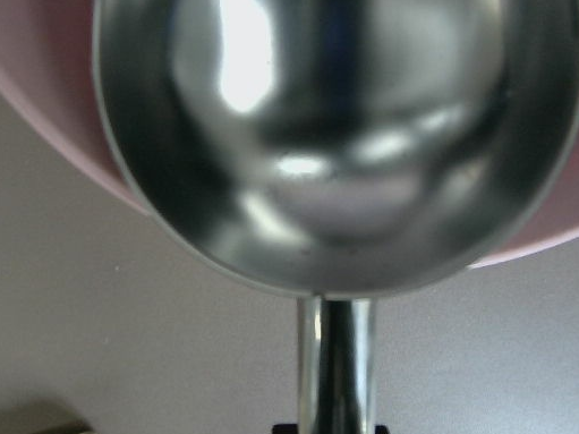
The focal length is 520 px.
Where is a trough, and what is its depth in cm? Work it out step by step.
Pixel: (341, 91)
Edges: (122, 169), (558, 169)
Size in pixels = 558 - 122 = 436 px
Actual size ≈ 10.4 cm
Distance = focal length · actual size / size in pixels = 520 · 10.4 / 436 = 12.4 cm
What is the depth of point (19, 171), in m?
0.203
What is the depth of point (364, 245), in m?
0.121
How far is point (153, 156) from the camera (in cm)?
11.8
